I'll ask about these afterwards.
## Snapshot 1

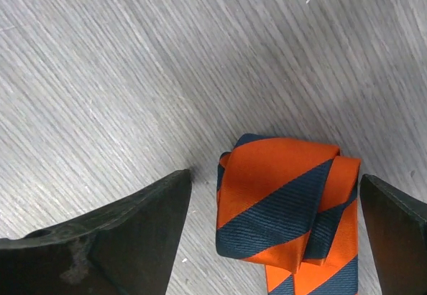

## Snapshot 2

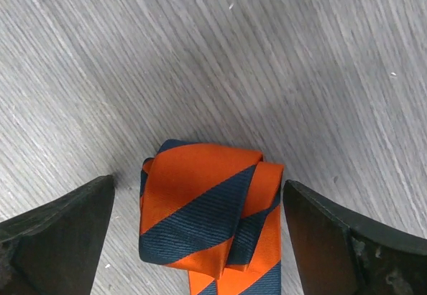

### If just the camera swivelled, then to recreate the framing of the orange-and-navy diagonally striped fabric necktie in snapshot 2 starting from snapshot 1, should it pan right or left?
Right

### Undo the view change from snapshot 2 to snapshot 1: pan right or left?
Right

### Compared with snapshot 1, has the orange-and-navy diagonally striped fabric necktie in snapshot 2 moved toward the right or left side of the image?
Left

